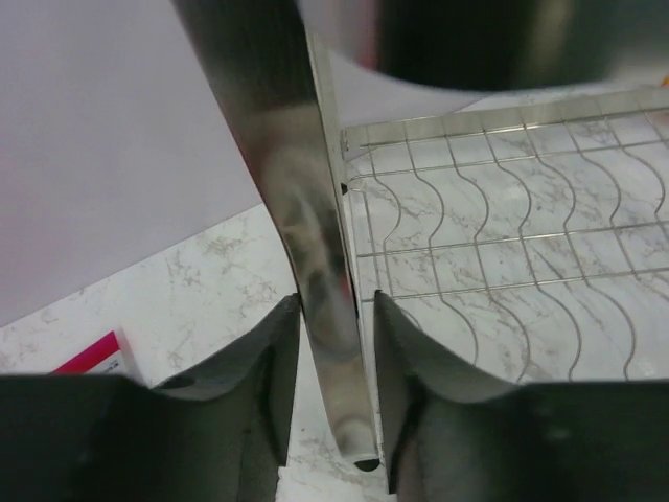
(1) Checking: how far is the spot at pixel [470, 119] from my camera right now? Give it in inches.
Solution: About 18 inches.
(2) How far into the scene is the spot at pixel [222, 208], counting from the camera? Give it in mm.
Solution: Roughly 421 millimeters.
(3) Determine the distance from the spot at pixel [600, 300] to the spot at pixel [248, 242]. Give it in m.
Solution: It's about 0.33 meters.
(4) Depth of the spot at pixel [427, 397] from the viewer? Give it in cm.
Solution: Approximately 6 centimeters.
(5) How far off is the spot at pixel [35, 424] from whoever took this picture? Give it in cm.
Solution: Close to 3 centimeters.
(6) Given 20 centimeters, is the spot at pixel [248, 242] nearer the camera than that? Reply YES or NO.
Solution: NO
